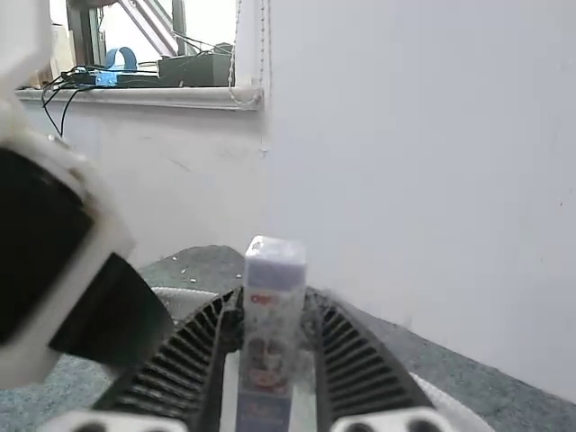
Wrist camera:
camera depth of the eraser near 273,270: 4.6 in
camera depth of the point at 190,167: 28.8 in
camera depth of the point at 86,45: 45.4 in
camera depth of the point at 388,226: 19.4 in
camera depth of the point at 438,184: 17.3 in
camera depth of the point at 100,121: 36.2 in
